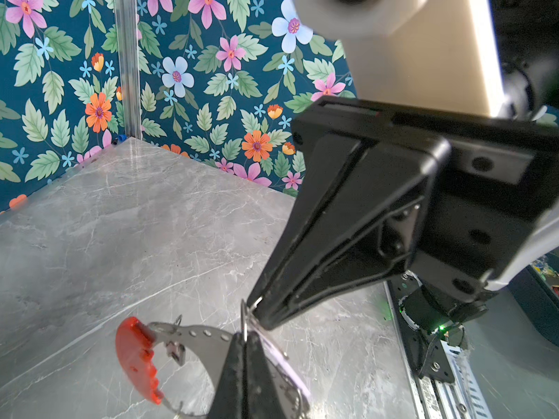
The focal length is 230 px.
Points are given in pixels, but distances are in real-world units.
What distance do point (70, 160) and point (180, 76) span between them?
1.054 ft

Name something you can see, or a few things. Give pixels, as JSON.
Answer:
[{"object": "keys", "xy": [283, 362]}]

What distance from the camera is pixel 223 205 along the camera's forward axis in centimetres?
53.7

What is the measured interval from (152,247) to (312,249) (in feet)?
1.284

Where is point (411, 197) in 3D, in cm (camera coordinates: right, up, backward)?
(4.7, 0.4, -9.3)

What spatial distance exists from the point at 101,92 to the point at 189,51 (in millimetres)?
228

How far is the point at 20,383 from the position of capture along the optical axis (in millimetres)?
219

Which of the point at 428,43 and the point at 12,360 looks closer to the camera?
the point at 428,43

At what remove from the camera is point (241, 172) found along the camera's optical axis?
71.7 cm

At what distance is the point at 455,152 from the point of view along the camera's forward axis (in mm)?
96

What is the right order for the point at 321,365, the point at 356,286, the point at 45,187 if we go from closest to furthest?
the point at 356,286
the point at 321,365
the point at 45,187

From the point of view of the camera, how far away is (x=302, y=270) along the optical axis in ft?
0.298

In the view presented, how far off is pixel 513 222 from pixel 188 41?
25.47 inches

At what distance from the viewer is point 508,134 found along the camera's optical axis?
0.288 ft

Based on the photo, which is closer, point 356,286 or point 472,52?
point 472,52

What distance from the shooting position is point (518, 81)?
0.411 ft

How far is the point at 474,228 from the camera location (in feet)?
0.336

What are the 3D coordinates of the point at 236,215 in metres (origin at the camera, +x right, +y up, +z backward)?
(-0.105, -0.014, -0.530)
